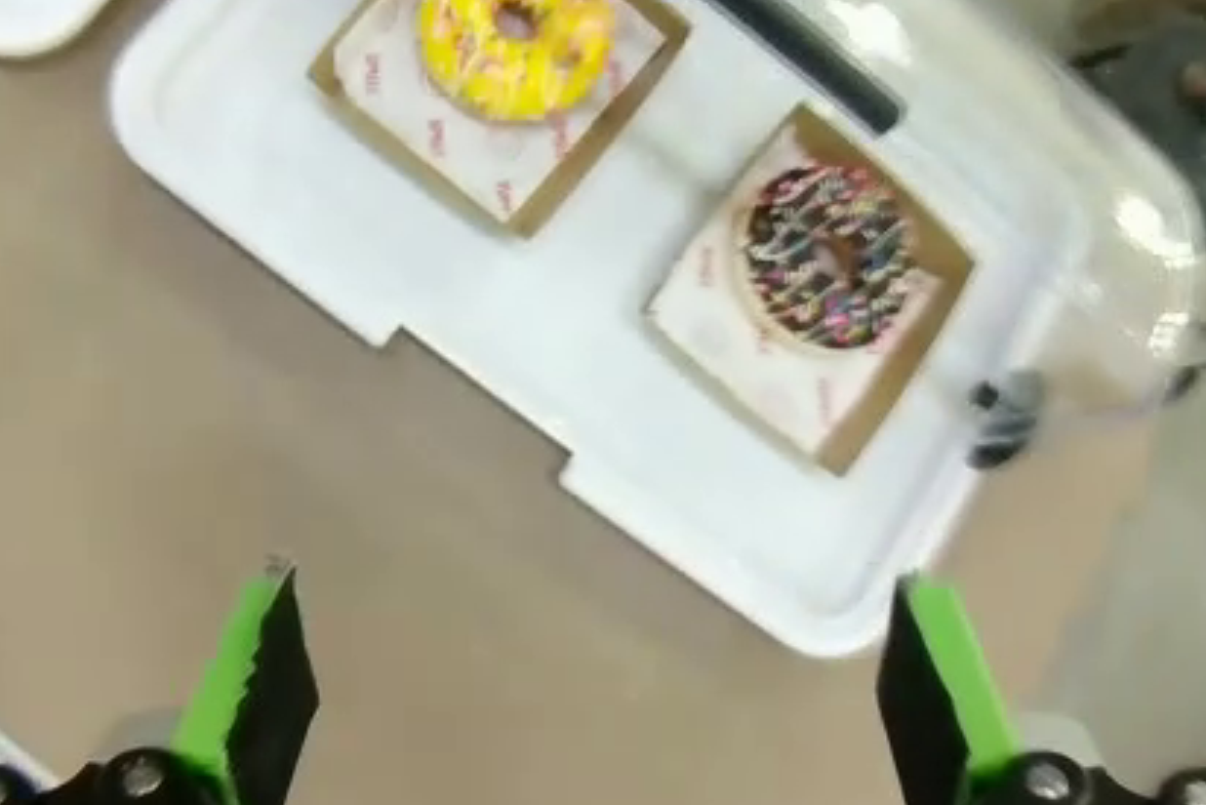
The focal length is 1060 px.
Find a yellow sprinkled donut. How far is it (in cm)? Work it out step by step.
Location: (516, 13)
Opposite edges: (420, 29), (613, 29)
Size in pixels = 613 - 420 = 193 px
True size ~ 9.2 cm
Distance from the camera = focal length * true size / size in pixels = 1060 * 9.2 / 193 = 50.5 cm
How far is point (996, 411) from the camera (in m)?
0.502
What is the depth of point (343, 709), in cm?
46.0
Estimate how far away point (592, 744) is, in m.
0.482
